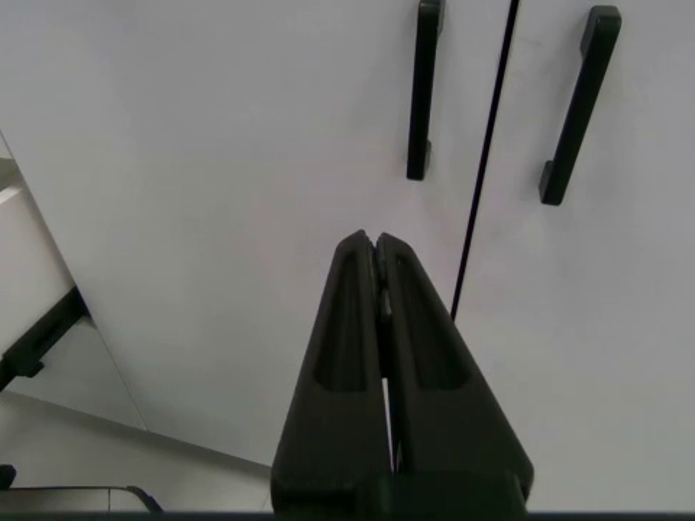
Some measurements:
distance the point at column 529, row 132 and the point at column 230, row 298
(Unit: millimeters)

Close to 295 mm.

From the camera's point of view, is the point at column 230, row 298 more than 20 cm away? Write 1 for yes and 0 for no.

1

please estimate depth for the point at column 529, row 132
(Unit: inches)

Estimated at 11.1 in.

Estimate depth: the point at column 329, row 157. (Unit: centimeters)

It's about 32.1 cm away.

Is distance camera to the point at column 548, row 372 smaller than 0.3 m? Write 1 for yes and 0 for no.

0

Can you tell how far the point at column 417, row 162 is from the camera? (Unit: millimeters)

Depth: 285 mm.

